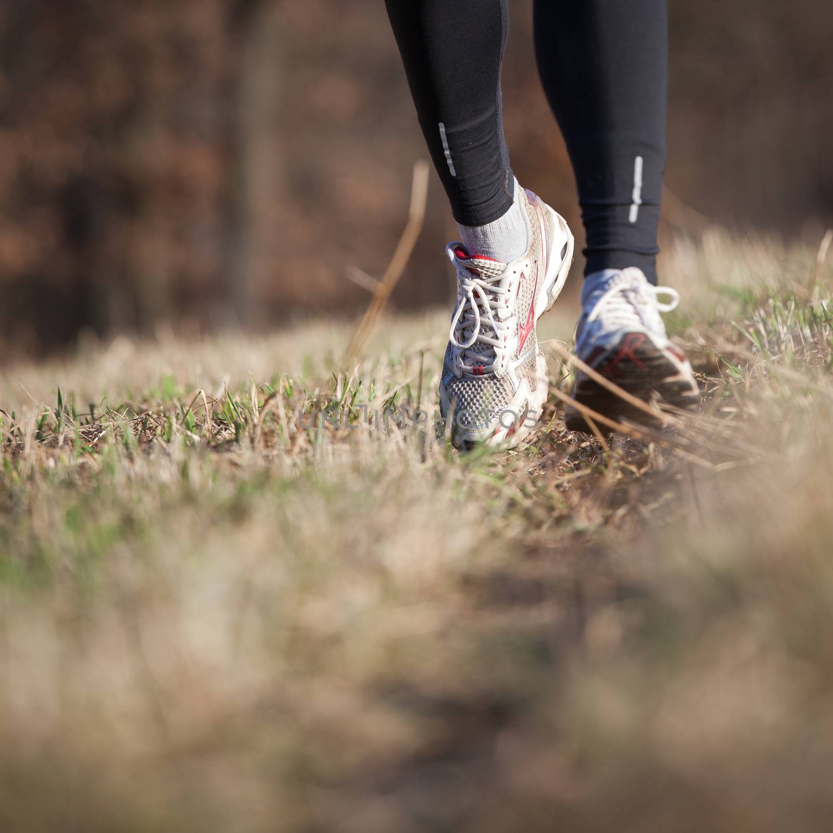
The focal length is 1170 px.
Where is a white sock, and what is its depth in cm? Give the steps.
Location: (500, 234)
Edge pixels: (469, 253), (526, 217)
Size in pixels = sqrt((526 - 469)^2 + (253 - 217)^2) = 67 px
Real size ≈ 6.2 cm
Depth = focal length * real size / size in pixels = 1170 * 6.2 / 67 = 108.3 cm
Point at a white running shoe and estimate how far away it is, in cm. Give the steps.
Location: (502, 333)
Edge pixels: (470, 445), (537, 198)
Size in pixels = sqrt((537 - 470)^2 + (445 - 198)^2) = 256 px
Real size ≈ 23.9 cm
Depth = focal length * real size / size in pixels = 1170 * 23.9 / 256 = 109.2 cm
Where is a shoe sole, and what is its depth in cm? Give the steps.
Location: (635, 381)
Edge pixels: (567, 407), (689, 366)
Size in pixels = sqrt((689 - 567)^2 + (407 - 366)^2) = 129 px
Real size ≈ 10.9 cm
Depth = focal length * real size / size in pixels = 1170 * 10.9 / 129 = 98.9 cm
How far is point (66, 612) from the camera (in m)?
0.77
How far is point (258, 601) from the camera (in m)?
0.77
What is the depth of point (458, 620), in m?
0.80
